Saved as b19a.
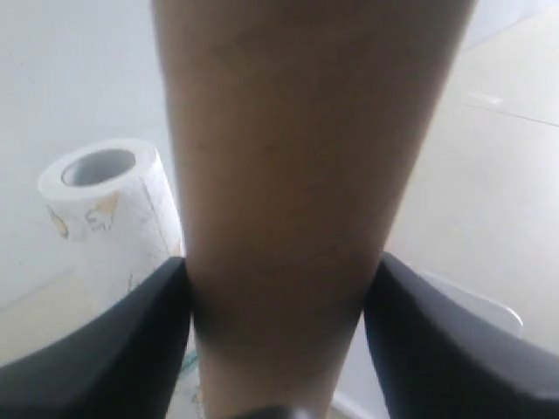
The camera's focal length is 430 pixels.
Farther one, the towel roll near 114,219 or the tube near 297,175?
The towel roll
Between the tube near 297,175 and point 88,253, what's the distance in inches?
About 10 inches
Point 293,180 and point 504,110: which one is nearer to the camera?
Point 293,180
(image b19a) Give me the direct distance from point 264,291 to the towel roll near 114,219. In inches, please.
About 8 inches
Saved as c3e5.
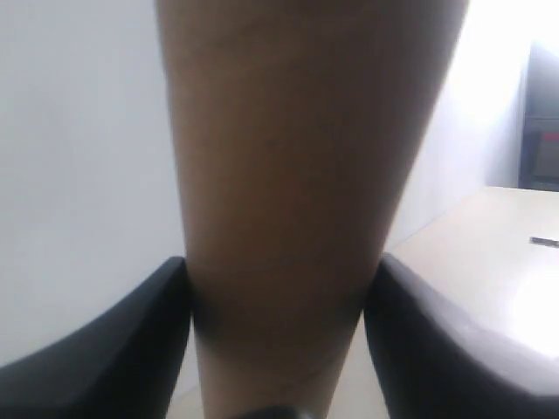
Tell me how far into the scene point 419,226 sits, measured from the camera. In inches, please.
About 59 inches
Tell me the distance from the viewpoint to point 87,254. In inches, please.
About 23 inches
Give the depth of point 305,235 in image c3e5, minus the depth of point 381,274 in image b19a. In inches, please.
-1 inch
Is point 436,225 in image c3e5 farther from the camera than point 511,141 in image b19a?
Yes
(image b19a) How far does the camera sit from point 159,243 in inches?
About 12 inches
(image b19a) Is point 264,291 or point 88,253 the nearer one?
Point 264,291
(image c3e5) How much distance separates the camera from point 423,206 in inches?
About 59 inches
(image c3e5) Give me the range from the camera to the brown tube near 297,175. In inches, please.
About 3 inches
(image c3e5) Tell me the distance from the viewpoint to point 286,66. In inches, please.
About 3 inches
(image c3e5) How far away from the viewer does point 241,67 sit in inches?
About 3 inches
